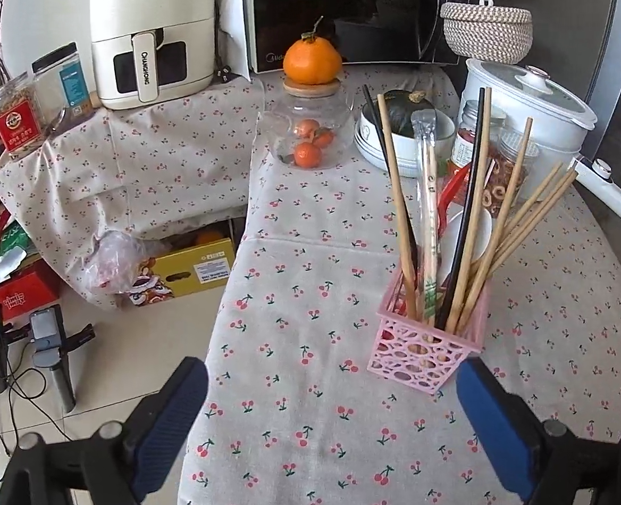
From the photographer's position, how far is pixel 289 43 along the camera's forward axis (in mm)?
463

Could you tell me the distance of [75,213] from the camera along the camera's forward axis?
516 millimetres

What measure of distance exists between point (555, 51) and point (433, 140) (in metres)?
0.647

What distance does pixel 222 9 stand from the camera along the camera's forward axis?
46.9cm

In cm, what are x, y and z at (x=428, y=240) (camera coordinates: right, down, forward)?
(8.5, -1.0, 22.6)

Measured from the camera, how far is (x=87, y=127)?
0.448m

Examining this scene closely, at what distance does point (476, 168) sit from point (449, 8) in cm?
41.7

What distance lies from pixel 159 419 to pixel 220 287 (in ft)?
2.215

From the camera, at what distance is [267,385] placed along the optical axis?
0.894 feet

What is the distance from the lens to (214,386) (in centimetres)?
27.1

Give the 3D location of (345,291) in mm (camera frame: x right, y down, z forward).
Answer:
(37, 41, 341)

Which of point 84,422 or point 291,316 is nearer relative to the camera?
point 291,316

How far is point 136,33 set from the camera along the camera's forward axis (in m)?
0.387

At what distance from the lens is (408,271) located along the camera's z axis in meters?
0.232

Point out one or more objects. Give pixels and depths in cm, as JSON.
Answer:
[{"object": "air fryer", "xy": [151, 28], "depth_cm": 39.2}, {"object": "pink perforated utensil holder", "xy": [424, 355], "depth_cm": 22.5}, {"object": "black chopstick", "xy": [470, 204], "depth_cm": 20.8}, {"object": "dark squash", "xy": [401, 124], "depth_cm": 43.8}, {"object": "microwave", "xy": [345, 1], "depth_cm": 43.7}, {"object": "cherry-print tablecloth", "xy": [324, 448], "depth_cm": 23.2}]

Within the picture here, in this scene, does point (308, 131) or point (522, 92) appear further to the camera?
point (308, 131)

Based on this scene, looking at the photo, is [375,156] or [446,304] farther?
[375,156]

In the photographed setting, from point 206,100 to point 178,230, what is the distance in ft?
0.858
